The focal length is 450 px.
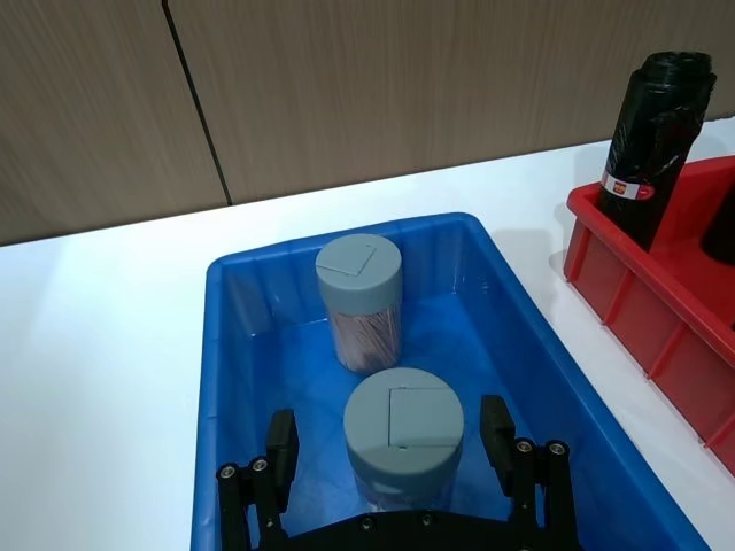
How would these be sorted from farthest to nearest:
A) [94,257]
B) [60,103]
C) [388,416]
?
[94,257], [60,103], [388,416]

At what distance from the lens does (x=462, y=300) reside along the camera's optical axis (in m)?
0.33

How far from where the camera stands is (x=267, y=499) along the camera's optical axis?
144 mm

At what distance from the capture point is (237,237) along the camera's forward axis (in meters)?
0.43

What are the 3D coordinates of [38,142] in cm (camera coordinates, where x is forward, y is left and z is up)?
(39.2, 29.0, 11.1)

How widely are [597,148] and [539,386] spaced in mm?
383

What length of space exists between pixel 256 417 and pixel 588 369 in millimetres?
215

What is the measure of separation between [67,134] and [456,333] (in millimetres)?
373

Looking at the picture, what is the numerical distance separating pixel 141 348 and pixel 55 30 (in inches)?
9.96

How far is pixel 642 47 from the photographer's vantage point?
462mm

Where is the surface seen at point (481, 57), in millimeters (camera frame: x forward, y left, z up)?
(432, -108, 203)

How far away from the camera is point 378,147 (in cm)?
47.0

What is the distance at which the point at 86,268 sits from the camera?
41.1 cm

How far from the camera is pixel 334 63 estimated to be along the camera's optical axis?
0.41 metres

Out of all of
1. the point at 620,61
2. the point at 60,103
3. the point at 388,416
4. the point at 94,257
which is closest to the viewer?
the point at 388,416

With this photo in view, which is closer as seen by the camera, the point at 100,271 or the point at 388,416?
the point at 388,416

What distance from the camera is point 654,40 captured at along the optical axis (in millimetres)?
459

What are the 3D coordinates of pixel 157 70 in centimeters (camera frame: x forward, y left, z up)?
(37.8, 17.8, 16.8)

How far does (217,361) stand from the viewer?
0.23m

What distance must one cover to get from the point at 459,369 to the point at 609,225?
5.23 inches

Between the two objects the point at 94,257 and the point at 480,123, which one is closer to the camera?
the point at 94,257

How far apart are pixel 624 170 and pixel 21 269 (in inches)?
19.72
